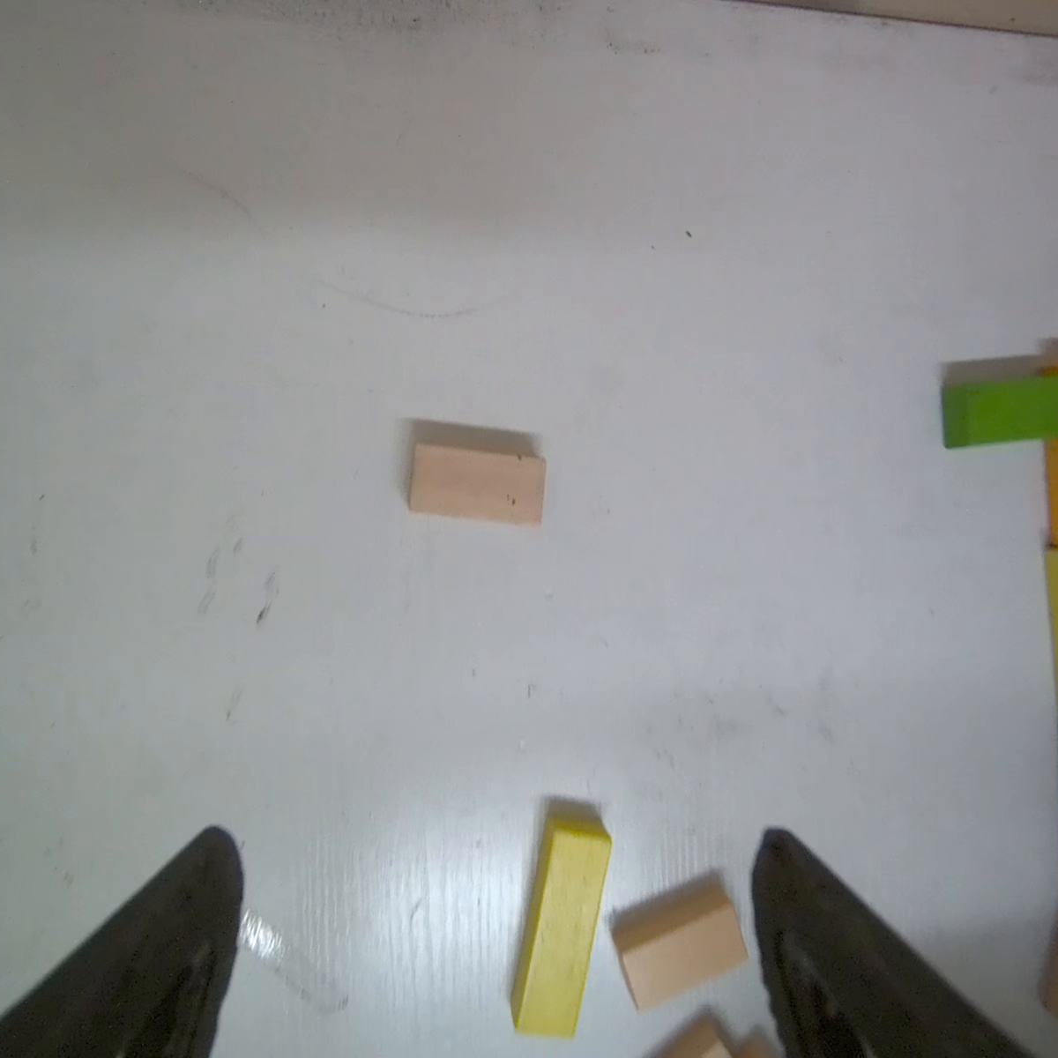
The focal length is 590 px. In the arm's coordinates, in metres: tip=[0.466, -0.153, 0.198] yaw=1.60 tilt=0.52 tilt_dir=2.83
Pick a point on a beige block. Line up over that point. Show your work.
Beige block: pixel (492, 487)
Spot straight below the gripper: (424, 653)
Offset right in the picture: about 0.028 m
Offset up in the picture: about 0.069 m
Picture right, in the arm's axes = (cos(yaw), sin(yaw)) = (cos(1.60), sin(1.60)) = (-0.029, 1.000)
Picture up, in the arm's axes = (-sin(yaw), cos(yaw)) = (-1.000, -0.029)
Move = offset right * picture right + offset up * picture up = 0.028 * (-0.029, 1.000) + 0.069 * (-1.000, -0.029) = (-0.070, 0.026) m
Target = tip + move = (0.466, -0.153) + (-0.070, 0.026) = (0.396, -0.127) m
Distance to move = sqrt((-0.070)^2 + 0.026^2) = 0.075 m
Lined up to begin with (within 0.02 m)? 0.075 >= 0.02, so no
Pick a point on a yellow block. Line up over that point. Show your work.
Yellow block: pixel (562, 920)
Spot straight below the gripper: (424, 653)
Offset right in the picture: about 0.062 m
Offset up in the picture: about -0.113 m
Picture right, in the arm's axes = (cos(yaw), sin(yaw)) = (cos(1.60), sin(1.60)) = (-0.029, 1.000)
Picture up, in the arm's axes = (-sin(yaw), cos(yaw)) = (-1.000, -0.029)
Move = offset right * picture right + offset up * picture up = 0.062 * (-0.029, 1.000) + (-0.113) * (-1.000, -0.029) = (0.111, 0.065) m
Target = tip + move = (0.466, -0.153) + (0.111, 0.065) = (0.577, -0.088) m
Distance to move = sqrt(0.111^2 + 0.065^2) = 0.129 m
Lined up to begin with (within 0.02 m)? 0.129 >= 0.02, so no
